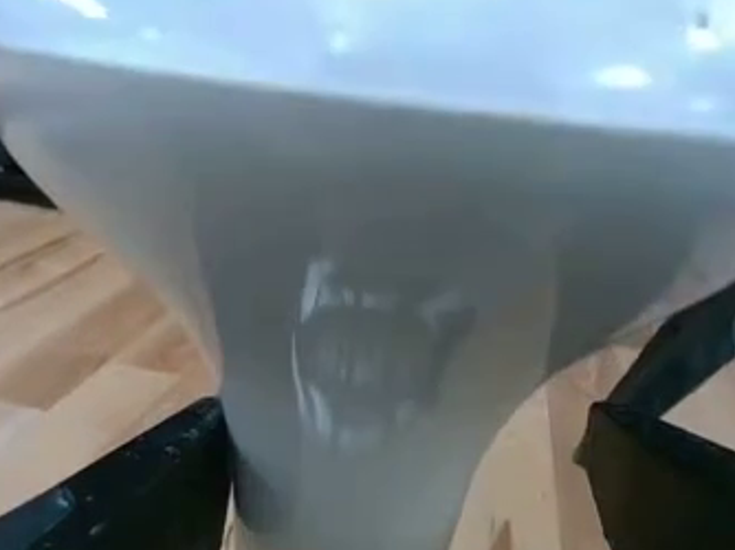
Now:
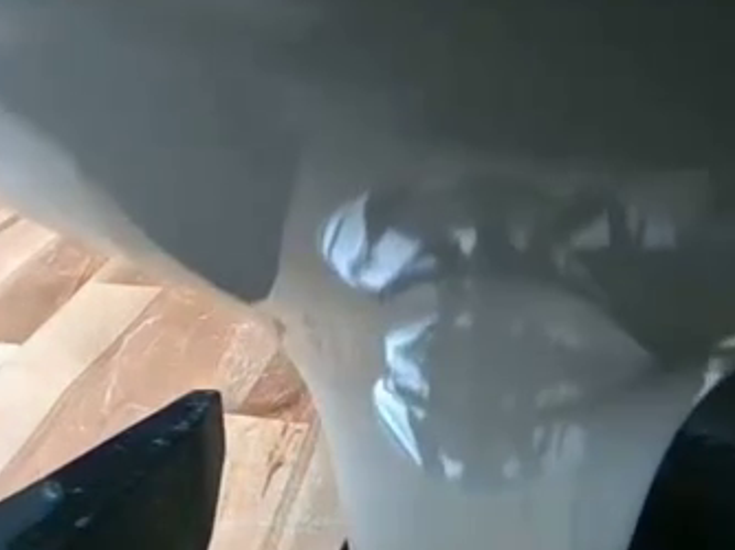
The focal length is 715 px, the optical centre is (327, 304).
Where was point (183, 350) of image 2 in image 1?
hidden
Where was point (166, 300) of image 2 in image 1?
[183, 388]
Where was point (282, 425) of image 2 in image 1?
hidden
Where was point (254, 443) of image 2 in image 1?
hidden
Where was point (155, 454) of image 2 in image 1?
on the gripper
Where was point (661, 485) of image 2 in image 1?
on the gripper
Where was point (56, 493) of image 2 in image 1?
on the gripper
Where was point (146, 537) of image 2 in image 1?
on the gripper
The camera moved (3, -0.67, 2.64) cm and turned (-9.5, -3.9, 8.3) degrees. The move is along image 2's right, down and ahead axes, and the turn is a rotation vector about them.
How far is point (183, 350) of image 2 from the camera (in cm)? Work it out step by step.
Same point in image 1: hidden, so can't triangulate
Depth ≈ 28.2 cm
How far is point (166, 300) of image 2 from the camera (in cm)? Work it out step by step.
Same point in image 1: (183, 388)
Lens distortion: small
Corrected for the turn = (183, 388) rotated by (9.5, 3.9, -8.3) degrees = (239, 285)
Shift in x = 239 - 166 = 73 px
Pixels from centre = 239 - 327 = -88 px
Depth = (focal length · move right - pixels from centre · move ahead) / shift = (715 · 3 - (-88) · 2.64) / 73 = (2145 - (-232.32)) / 73 = 2377.32 / 73 = 32.6 cm
